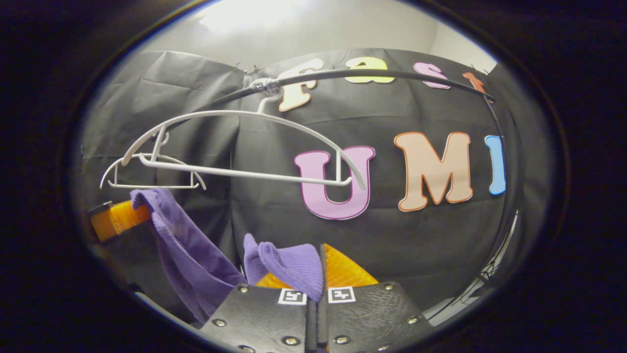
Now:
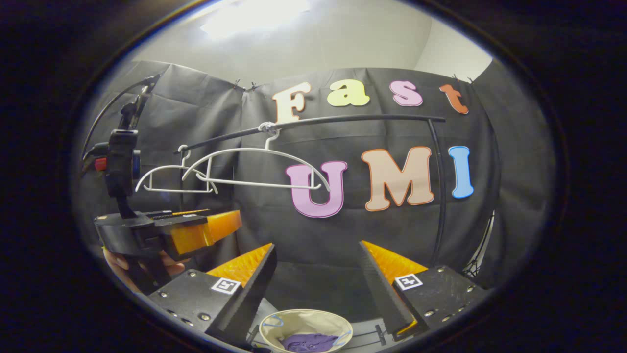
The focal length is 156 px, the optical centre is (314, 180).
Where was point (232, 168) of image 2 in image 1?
[229, 157]
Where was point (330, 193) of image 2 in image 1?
[353, 189]
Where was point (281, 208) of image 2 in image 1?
[289, 207]
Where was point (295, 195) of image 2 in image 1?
[306, 191]
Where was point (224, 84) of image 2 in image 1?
[222, 66]
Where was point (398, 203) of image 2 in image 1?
[437, 201]
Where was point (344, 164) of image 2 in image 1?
[371, 151]
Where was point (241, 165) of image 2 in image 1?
[239, 153]
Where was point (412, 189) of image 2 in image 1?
[452, 183]
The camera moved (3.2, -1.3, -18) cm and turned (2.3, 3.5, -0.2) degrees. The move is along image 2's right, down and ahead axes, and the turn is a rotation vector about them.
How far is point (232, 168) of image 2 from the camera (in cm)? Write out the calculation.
In image 1: (229, 157)
Lens distortion: too large to triangulate
Estimated depth ≈ 80.8 cm
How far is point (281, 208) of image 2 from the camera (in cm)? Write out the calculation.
In image 1: (289, 207)
Lens distortion: small
With the camera's turn undone = (289, 207) rotated by (-2.3, -3.5, 0.2) degrees = (279, 214)
Disparity in y = 214 − 208 = 6 px, too small to triangulate
Estimated depth ≈ 77.5 cm
